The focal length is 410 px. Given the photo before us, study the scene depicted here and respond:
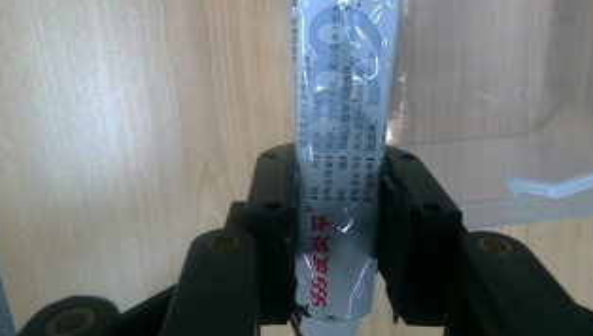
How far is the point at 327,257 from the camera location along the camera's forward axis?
0.10m

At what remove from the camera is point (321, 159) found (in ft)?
0.29

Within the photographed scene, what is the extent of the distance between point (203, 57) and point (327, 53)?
0.513ft

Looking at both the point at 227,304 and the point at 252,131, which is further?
the point at 252,131

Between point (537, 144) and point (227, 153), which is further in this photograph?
point (537, 144)

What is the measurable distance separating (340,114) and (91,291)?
234 mm

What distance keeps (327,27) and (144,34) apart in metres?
0.17

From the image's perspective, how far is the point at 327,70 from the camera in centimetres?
8.3

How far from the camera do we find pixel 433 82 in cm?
24.6

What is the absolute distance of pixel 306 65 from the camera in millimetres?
83

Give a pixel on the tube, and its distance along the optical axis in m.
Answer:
(348, 50), 0.082 m

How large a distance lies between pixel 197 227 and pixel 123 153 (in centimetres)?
6.1

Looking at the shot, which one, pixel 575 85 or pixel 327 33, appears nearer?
pixel 327 33

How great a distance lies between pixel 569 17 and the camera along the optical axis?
24.7cm

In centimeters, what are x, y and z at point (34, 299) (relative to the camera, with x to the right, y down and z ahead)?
(-16.1, 8.1, 25.0)

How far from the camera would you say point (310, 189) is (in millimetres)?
91

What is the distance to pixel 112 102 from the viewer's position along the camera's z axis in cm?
22.2

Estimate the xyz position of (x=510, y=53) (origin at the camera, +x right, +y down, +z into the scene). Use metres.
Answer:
(0.130, -0.070, 0.248)
